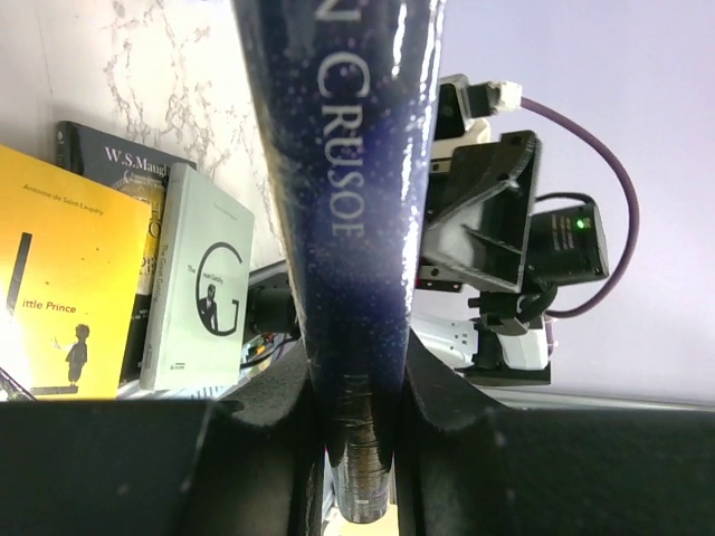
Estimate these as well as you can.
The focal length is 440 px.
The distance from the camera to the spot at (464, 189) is 11 inches.
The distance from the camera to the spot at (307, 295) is 3 inches.
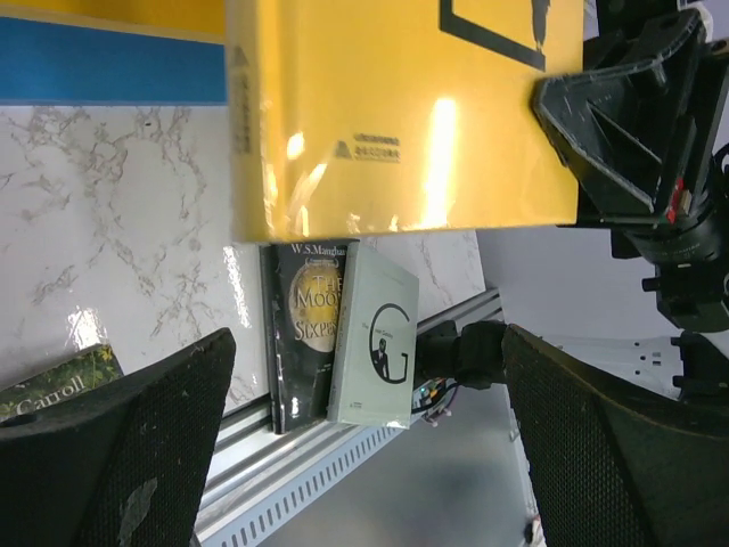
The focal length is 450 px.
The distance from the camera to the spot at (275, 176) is 4 inches.
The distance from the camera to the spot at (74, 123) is 14 inches.
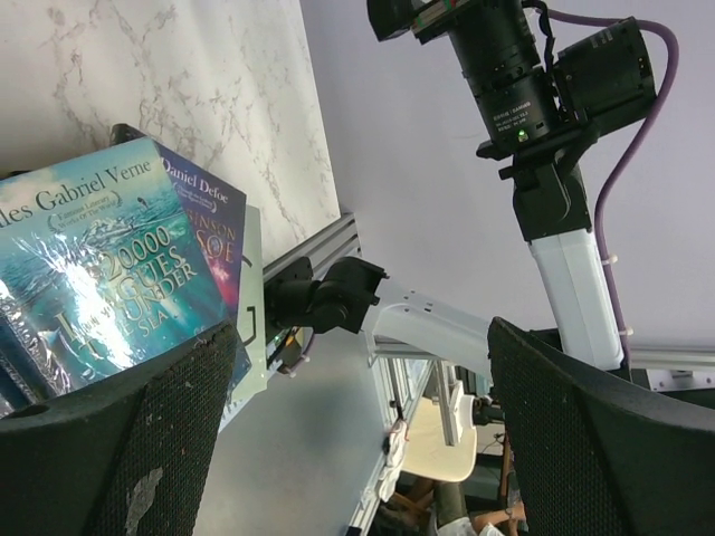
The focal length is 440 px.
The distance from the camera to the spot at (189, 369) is 4 inches.
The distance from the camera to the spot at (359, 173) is 32 inches.
